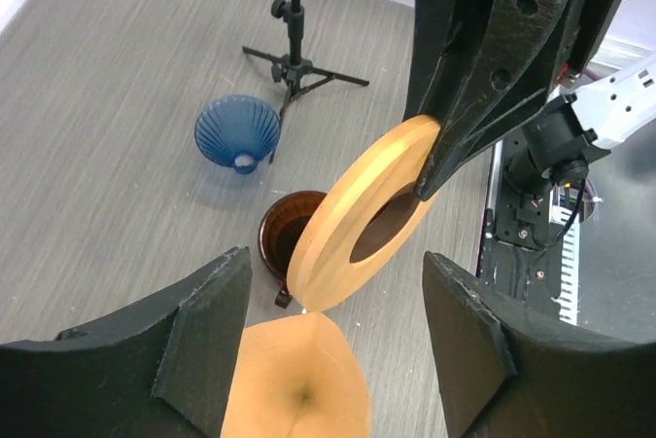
> How far away along the pointing direction is the blue ribbed dripper @ [237, 133] from the gripper fingertips?
approx. 32.4 centimetres
> Fingertips to the small black tripod @ [297, 54], what's the distance?
approx. 41.1 centimetres
> From the wrist camera view, is the blue ribbed dripper @ [237, 133] on the gripper's left side?
yes
